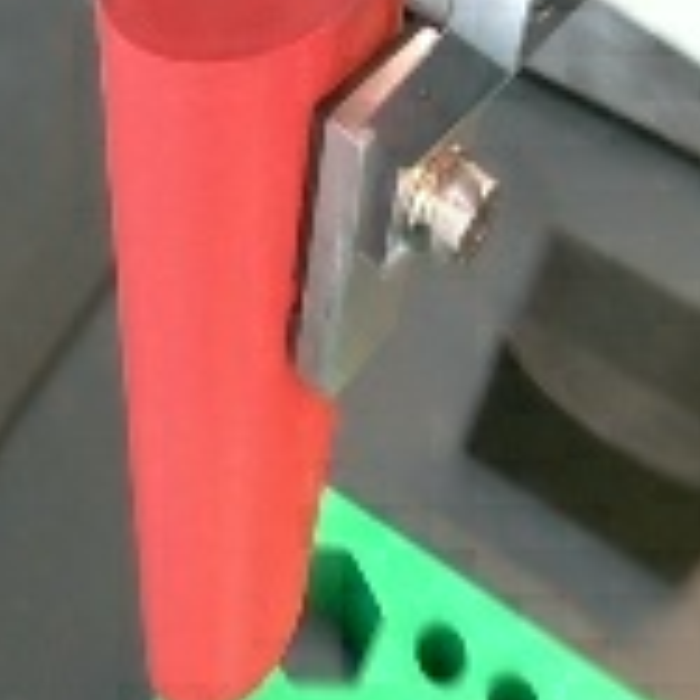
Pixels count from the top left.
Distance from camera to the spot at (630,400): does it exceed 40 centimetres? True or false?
true

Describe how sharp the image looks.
The image is blurry and low in resolution, with soft edges throughout.

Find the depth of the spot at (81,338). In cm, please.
48.3 centimetres

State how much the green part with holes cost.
I can't tell its cost from a photo.

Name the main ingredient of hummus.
Chickpeas

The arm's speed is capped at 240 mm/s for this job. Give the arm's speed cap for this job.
The arm's speed is capped at 240 mm/s.

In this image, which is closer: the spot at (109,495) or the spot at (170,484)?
the spot at (170,484)

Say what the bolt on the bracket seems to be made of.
Shiny metal

